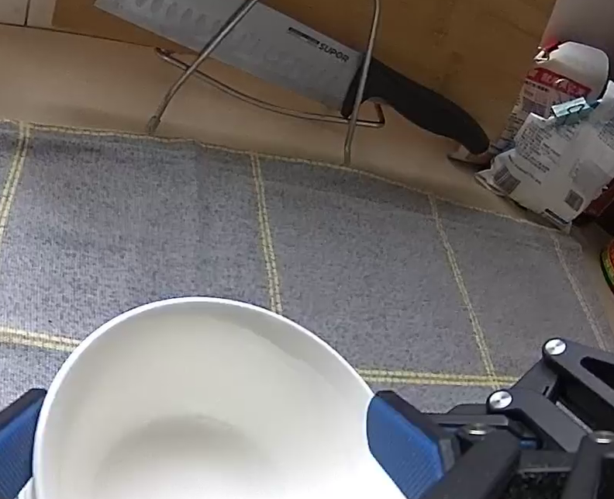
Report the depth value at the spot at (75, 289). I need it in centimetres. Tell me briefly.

I'd say 26.7 cm.

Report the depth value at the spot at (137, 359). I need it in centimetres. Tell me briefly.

I'd say 16.0 cm.

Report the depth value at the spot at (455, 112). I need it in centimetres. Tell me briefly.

I'd say 40.9 cm.

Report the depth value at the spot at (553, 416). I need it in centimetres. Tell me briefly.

I'd say 15.4 cm.

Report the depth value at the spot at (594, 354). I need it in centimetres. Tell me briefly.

I'd say 16.8 cm.

